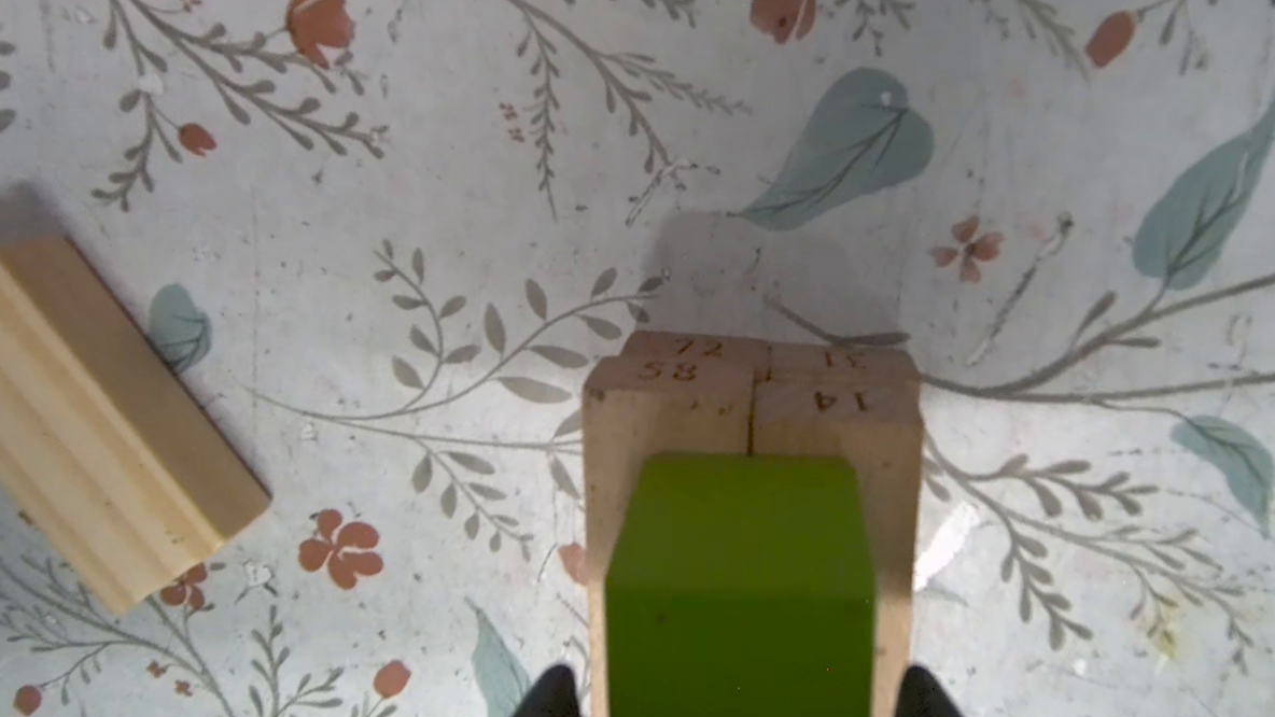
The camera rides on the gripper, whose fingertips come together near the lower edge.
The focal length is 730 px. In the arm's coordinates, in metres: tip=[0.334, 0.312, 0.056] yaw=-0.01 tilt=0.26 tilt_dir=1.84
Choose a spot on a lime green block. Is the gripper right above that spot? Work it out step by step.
Lime green block: pixel (740, 613)
Spot straight below the gripper: (730, 707)
Offset right in the image ≈ 0.002 m
Offset up in the image ≈ 0.023 m
Image right, in the arm's axes = (cos(yaw), sin(yaw)) = (cos(-0.01), sin(-0.01)) = (1.000, -0.010)
Image up, in the arm's axes = (-sin(yaw), cos(yaw)) = (0.010, 1.000)
Move = offset right · image right + offset up · image up = 0.002 · (1.000, -0.010) + 0.023 · (0.010, 1.000) = (0.002, 0.023) m
New position = tip + move = (0.334, 0.312) + (0.002, 0.023) = (0.336, 0.335) m
Distance to move = √(0.002² + 0.023²) = 0.023 m
Lined up (within 0.02 m)? 0.023 ≥ 0.02, so no
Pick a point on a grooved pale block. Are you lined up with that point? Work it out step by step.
Grooved pale block: pixel (78, 424)
Spot straight below the gripper: (730, 707)
Offset right in the image ≈ -0.116 m
Offset up in the image ≈ 0.022 m
Image right, in the arm's axes = (cos(yaw), sin(yaw)) = (cos(-0.01), sin(-0.01)) = (1.000, -0.010)
Image up, in the arm's axes = (-sin(yaw), cos(yaw)) = (0.010, 1.000)
Move = offset right · image right + offset up · image up = -0.116 · (1.000, -0.010) + 0.022 · (0.010, 1.000) = (-0.116, 0.023) m
New position = tip + move = (0.334, 0.312) + (-0.116, 0.023) = (0.218, 0.335) m
Distance to move = √((-0.116)² + 0.023²) = 0.118 m
Lined up (within 0.02 m)? 0.118 ≥ 0.02, so no
